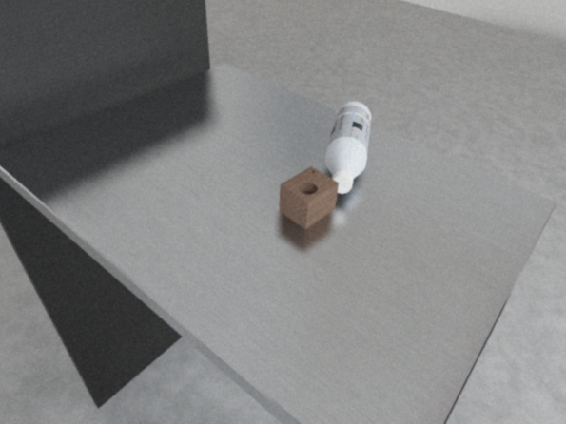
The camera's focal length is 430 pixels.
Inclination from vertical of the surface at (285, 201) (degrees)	0°
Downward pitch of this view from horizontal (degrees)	42°
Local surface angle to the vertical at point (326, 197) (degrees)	1°
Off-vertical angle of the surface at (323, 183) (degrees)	90°
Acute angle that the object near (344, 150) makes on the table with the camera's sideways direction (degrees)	78°
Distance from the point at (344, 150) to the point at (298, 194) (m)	0.12 metres
